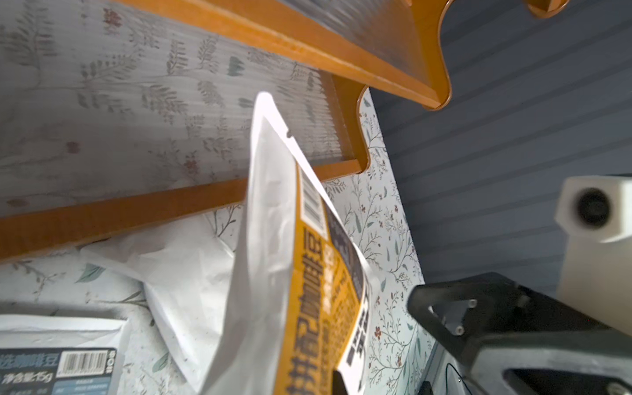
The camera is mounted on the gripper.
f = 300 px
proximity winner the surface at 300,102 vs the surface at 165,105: The surface at 165,105.
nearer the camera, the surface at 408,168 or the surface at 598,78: The surface at 598,78.
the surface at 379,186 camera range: 22.3 in.
